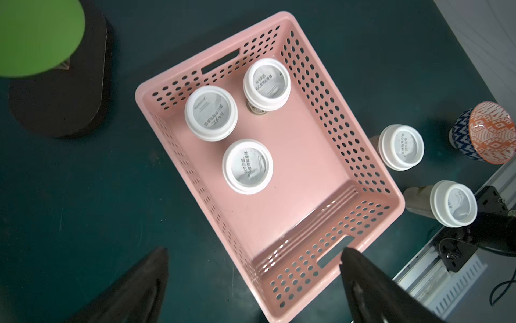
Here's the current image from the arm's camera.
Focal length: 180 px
Input: In image terms, is the yogurt cup at <210, 109> left of the end effector? Reply YES or NO.
Output: YES.
Input: how far forward along the gripper's pointing direction is the yogurt cup at <210, 109> relative to the finger tips
No need to be exact.
Output: Estimated 18 centimetres.
Input: quick check: the lid at <452, 199> left or right of the tool tip
Output: That's right.
